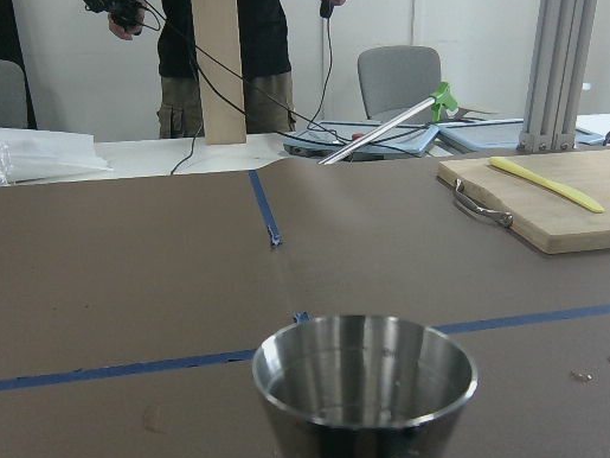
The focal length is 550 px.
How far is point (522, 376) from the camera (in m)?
0.306
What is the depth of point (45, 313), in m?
0.379
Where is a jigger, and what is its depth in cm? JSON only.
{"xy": [365, 411], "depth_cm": 19.3}
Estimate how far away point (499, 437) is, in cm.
26.5
